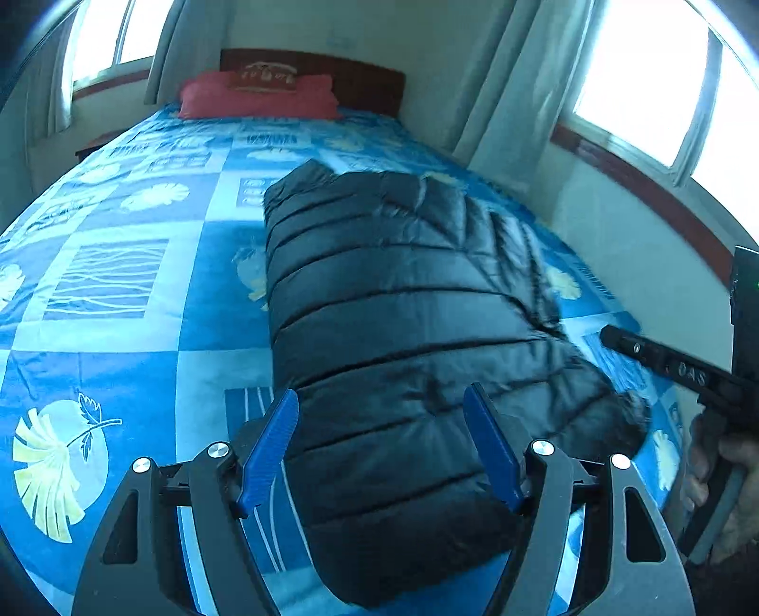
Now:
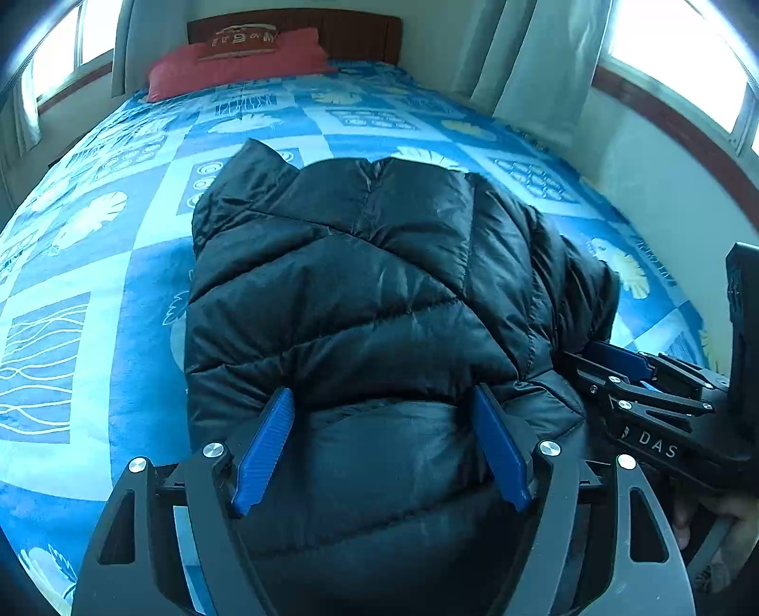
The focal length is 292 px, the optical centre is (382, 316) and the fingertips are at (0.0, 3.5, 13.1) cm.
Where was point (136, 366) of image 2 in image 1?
[210, 280]
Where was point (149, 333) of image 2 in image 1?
[220, 264]
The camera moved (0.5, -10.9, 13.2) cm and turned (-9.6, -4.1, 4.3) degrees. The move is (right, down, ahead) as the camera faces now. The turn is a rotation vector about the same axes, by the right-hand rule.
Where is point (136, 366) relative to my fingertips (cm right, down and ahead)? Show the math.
Match in image 1: (210, 280)
Lens distortion: too large to triangulate
Estimated depth ≈ 14.9 cm
Right of the camera ≈ -17.4 cm
Down from the camera ≈ 3.6 cm
From the fingertips = (right, down, depth) - fingertips = (-17.4, 3.6, 14.9) - (0.0, 3.5, 13.1) = (-17.4, 0.1, 1.8) cm
Is that point where the fingertips would close? no
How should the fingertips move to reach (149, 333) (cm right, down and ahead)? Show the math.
Match in image 1: (220, 264)
Lens distortion: too large to triangulate
Estimated depth ≈ 16.5 cm
Right of the camera ≈ -17.3 cm
Down from the camera ≈ 1.3 cm
From the fingertips = (right, down, depth) - fingertips = (-17.3, 1.3, 16.5) - (0.0, 3.5, 13.1) = (-17.3, -2.2, 3.4) cm
Is that point where the fingertips would close? no
